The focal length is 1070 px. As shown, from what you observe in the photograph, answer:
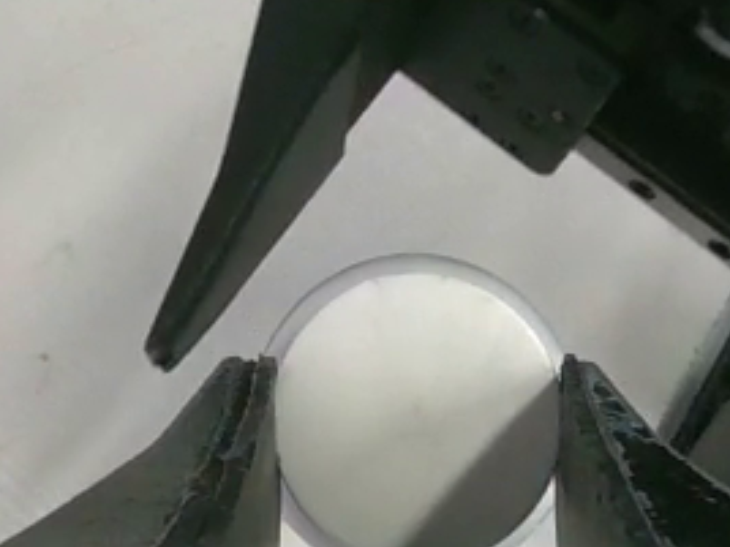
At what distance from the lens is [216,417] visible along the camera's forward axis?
4.62 inches

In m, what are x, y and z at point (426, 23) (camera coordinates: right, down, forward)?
(0.012, -0.048, 0.202)

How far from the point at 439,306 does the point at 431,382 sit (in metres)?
0.01

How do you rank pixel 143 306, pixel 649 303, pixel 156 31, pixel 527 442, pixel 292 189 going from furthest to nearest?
1. pixel 649 303
2. pixel 156 31
3. pixel 143 306
4. pixel 292 189
5. pixel 527 442

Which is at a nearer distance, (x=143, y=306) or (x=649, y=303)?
(x=143, y=306)

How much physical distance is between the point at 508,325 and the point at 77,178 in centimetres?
29.7

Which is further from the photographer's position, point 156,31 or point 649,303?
point 649,303

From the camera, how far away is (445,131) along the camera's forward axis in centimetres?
46.6

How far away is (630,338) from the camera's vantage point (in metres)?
0.47

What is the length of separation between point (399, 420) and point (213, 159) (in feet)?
0.99

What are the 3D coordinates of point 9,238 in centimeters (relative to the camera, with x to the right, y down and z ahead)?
(-12.8, -1.3, 39.4)

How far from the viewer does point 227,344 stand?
0.41 m

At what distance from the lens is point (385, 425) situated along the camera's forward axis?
0.462 feet

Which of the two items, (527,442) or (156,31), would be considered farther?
(156,31)

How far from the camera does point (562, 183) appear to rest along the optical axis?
1.569 feet

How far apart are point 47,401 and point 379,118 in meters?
0.18

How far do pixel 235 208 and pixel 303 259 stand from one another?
0.25 m

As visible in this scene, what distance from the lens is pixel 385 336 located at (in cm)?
14.3

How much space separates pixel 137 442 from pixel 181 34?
0.17 m

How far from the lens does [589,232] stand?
475 mm

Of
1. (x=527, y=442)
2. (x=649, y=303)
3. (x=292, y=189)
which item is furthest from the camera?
(x=649, y=303)

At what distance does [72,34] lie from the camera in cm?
42.4

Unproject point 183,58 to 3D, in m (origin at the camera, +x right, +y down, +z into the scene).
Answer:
(-0.073, -0.087, 0.436)
